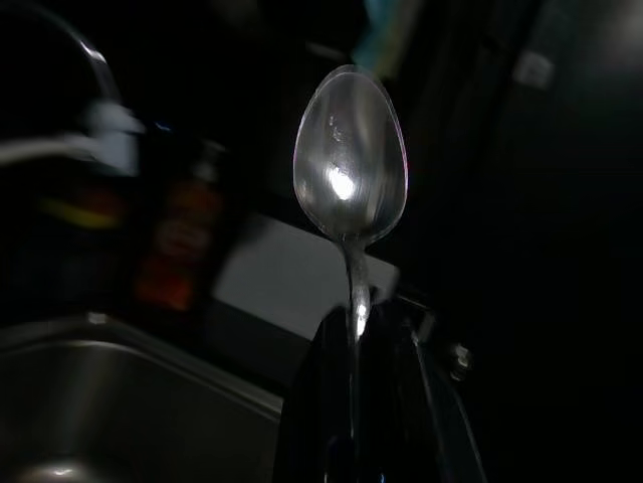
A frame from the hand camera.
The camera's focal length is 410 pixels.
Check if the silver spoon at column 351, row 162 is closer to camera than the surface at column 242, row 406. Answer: Yes
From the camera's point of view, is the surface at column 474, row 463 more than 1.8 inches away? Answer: Yes
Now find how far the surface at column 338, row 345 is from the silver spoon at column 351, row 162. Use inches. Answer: Approximately 3 inches
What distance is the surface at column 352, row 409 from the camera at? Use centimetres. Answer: Approximately 7 centimetres
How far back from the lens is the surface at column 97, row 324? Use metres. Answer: Approximately 0.54 metres
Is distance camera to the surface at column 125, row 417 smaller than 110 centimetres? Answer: Yes
